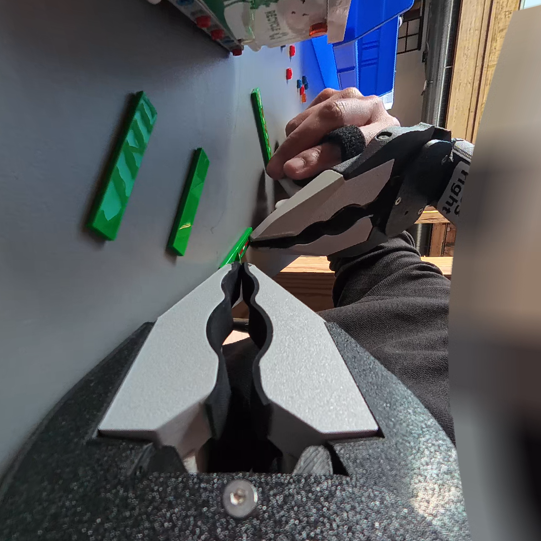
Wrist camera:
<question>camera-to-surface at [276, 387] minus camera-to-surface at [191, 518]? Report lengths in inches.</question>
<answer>1.2</answer>
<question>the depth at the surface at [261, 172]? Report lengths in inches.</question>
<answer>8.4</answer>
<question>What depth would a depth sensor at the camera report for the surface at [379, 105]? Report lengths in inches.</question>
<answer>9.2</answer>
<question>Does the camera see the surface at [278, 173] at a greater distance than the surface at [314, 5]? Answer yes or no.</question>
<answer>Yes</answer>
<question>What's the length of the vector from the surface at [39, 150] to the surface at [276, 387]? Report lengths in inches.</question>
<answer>3.1</answer>
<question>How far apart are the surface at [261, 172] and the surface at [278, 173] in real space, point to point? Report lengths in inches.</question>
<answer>0.5</answer>
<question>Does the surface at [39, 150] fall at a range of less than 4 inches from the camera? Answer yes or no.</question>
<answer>Yes</answer>
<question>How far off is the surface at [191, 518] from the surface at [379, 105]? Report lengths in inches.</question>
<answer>10.5</answer>
